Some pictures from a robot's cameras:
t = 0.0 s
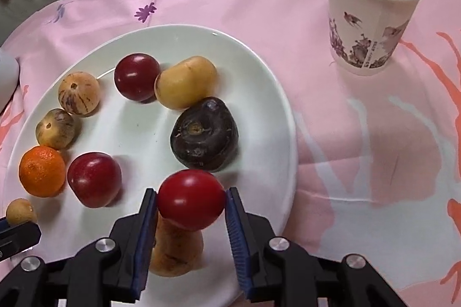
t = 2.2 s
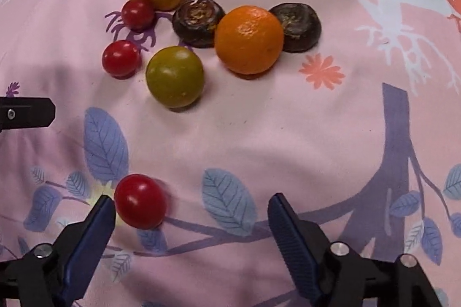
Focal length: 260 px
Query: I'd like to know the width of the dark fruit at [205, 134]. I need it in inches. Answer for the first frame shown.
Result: about 1.8 inches
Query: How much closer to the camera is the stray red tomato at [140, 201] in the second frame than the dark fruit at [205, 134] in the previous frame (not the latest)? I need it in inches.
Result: 1.0 inches
